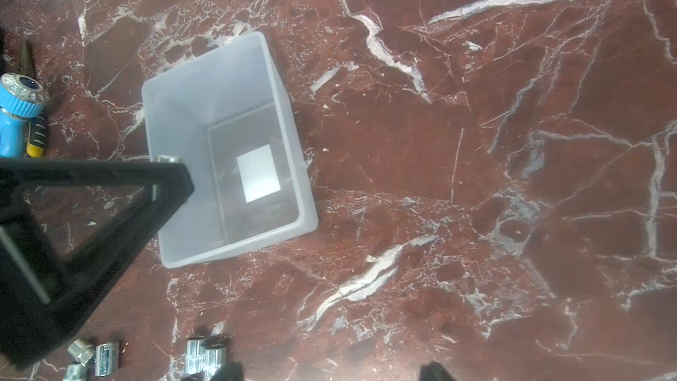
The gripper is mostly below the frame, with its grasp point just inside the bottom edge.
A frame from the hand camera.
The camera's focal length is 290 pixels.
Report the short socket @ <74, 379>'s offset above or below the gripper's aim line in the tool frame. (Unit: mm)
Down 167 mm
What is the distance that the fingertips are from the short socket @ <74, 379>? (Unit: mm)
~314 mm
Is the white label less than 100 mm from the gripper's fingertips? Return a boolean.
False
